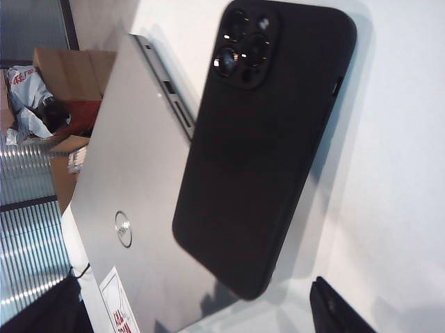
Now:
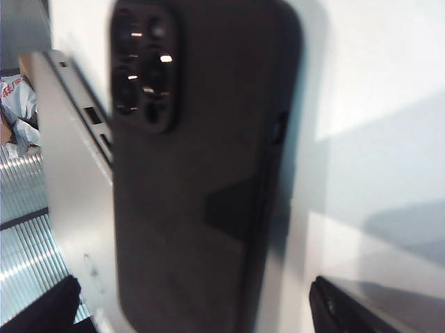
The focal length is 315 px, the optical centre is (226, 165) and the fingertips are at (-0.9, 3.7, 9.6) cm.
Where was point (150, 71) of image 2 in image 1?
[251, 49]
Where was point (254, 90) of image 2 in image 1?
[326, 62]
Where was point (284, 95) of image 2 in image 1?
[343, 67]
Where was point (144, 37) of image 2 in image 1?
[251, 27]
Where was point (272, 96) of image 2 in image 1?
[337, 65]
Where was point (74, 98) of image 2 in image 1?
[157, 73]
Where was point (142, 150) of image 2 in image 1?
[231, 102]
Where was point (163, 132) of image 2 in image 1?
[254, 88]
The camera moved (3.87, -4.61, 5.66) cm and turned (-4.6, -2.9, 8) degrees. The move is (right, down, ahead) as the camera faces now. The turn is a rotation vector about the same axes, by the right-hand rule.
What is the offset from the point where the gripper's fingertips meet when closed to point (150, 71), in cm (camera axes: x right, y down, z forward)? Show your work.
Same point in image 1: (251, 49)
Lens distortion: small
Without the rotation = (251, 49) rotated by (4.6, 2.9, -8) degrees = (249, 15)
Shift in x = 249 - 150 = 99 px
Pixels from centre = 249 - 226 = 23 px
Depth = (focal length * move right - pixels from centre * move ahead) / shift = (315 * 3.87 - 23 * 5.66) / 99 = (1219.05 - 130.18) / 99 = 1088.87 / 99 = 11.0 cm
Right of the camera = (x - centre x) * depth / focal length = (150 - 226) * 11.0 / 315 = -2.7 cm
Down from the camera = (y - centre y) * depth / focal length = (71 - 165) * 11.0 / 315 = -3.3 cm
From the fingertips = (right, down, depth) - fingertips = (-2.7, -3.3, 11.0) - (-0.9, 3.7, 9.6) = (-1.8, -7.0, 1.4) cm
Between the fingers? no
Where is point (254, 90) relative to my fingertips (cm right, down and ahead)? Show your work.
Same point in image 1: (326, 62)
Lens distortion: small
Without the rotation = (326, 62) rotated by (4.6, 2.9, -8) degrees = (329, 16)
Shift in x = 329 - 254 = 75 px
Pixels from centre = 329 - 226 = 103 px
Depth = (focal length * move right - pixels from centre * move ahead) / shift = (315 * 3.87 - 103 * 5.66) / 75 = (1219.05 - 582.98) / 75 = 636.07 / 75 = 8.5 cm
Right of the camera = (x - centre x) * depth / focal length = (254 - 226) * 8.5 / 315 = 0.8 cm
Down from the camera = (y - centre y) * depth / focal length = (90 - 165) * 8.5 / 315 = -2.0 cm
From the fingertips = (right, down, depth) - fingertips = (0.8, -2.0, 8.5) - (-0.9, 3.7, 9.6) = (1.7, -5.7, -1.1) cm
Between the fingers? no
